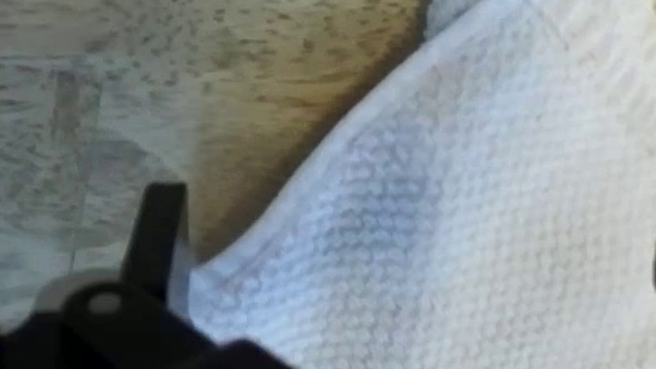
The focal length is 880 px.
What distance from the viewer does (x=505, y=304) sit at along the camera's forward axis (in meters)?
0.26

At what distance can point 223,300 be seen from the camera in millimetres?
220

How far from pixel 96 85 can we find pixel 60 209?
0.105ft

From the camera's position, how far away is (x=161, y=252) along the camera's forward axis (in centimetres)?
13.0

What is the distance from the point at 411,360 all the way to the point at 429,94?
7.7 centimetres

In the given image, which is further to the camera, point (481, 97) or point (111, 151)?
point (481, 97)

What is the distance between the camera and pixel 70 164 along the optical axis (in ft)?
0.68

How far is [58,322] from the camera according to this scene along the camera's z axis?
11.4 cm

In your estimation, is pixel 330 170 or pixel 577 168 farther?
pixel 577 168

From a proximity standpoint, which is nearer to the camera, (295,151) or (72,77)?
(72,77)

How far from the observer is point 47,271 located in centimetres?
21.5

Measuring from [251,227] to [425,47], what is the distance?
6.3cm

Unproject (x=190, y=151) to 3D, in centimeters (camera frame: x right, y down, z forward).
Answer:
(-3.4, -0.8, 21.7)

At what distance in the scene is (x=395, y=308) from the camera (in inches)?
9.78

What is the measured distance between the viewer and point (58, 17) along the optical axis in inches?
7.62

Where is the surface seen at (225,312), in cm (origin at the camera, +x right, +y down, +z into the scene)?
(-2.6, 3.2, 22.2)

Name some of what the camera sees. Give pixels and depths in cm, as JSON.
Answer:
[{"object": "towel", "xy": [520, 165], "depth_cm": 24.6}]

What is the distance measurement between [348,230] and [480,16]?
65mm
